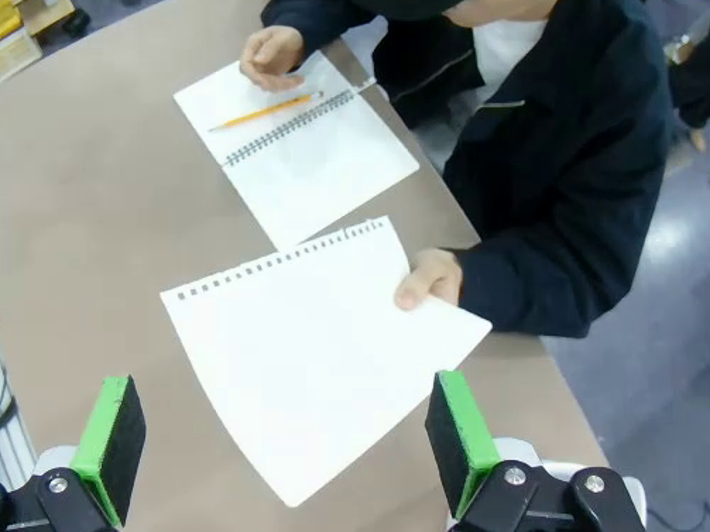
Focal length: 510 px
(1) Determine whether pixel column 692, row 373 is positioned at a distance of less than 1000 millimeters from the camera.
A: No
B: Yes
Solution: A
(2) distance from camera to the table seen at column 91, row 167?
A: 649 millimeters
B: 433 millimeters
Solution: A
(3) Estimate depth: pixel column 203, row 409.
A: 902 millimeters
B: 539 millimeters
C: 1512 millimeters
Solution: B
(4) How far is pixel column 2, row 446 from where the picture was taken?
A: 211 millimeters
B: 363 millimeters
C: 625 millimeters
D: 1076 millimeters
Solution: C
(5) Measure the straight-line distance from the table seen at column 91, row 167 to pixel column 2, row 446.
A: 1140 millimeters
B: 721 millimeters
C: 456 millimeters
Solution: C
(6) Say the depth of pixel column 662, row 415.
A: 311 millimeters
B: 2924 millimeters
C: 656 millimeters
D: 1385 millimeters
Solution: D
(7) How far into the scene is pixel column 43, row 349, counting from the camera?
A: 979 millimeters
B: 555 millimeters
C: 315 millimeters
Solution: B
